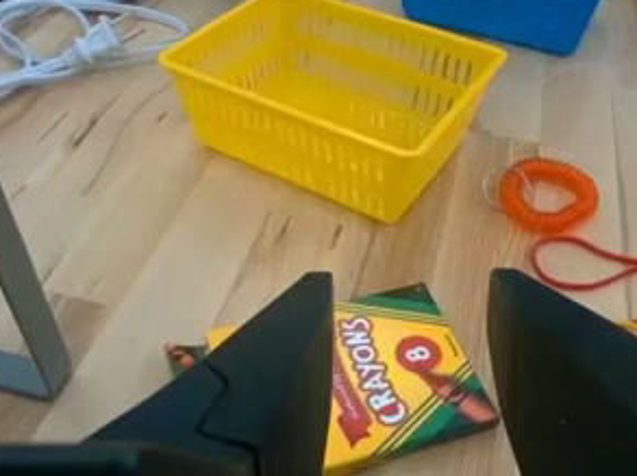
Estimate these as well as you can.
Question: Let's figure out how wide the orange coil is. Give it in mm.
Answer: around 52 millimetres

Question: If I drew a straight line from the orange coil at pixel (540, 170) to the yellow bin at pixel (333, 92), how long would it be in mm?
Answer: around 136 millimetres

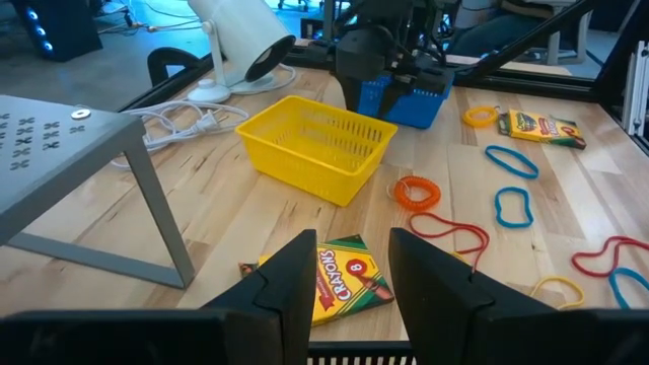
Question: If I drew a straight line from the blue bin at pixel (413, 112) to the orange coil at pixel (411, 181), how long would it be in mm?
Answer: around 141 millimetres

